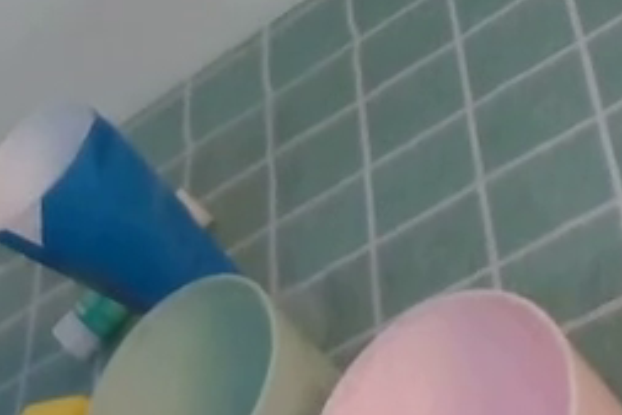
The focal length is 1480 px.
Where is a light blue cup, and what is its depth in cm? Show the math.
Location: (65, 195)
Edge pixels: (77, 279), (141, 160)
Span in the image = √((141 - 77)² + (279 - 160)²) = 135 px
Physical span ≈ 4.7 cm
Depth = focal length · physical span / span in the image = 1480 · 4.7 / 135 = 51.5 cm
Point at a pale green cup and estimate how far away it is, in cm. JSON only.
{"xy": [212, 391], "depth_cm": 45.6}
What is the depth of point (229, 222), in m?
0.553
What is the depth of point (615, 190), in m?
0.432
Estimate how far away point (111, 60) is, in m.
0.640
